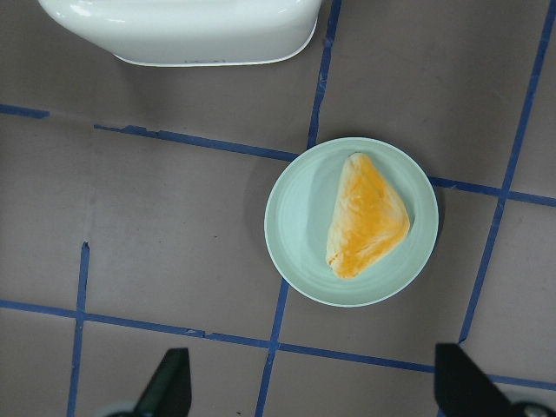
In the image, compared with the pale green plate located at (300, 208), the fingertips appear lower.
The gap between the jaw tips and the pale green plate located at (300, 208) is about 32.2 centimeters.
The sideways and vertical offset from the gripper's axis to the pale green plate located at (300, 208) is 1.1 centimeters right and 2.9 centimeters up.
